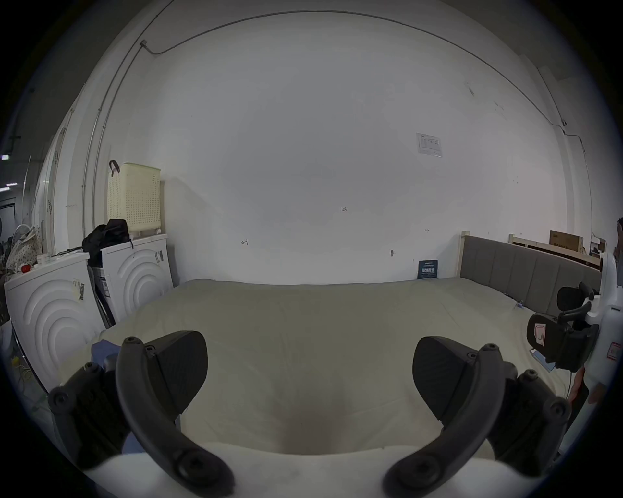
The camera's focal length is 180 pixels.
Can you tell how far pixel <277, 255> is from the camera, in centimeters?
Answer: 115.8 cm, roughly.
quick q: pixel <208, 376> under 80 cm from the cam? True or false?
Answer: True.
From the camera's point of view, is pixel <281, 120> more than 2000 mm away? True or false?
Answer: False.
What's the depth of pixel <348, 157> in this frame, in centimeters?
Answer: Roughly 105.0 cm.
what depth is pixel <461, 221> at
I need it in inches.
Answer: Close to 43.6 in.
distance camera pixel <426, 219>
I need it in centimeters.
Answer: Close to 111.4 cm.
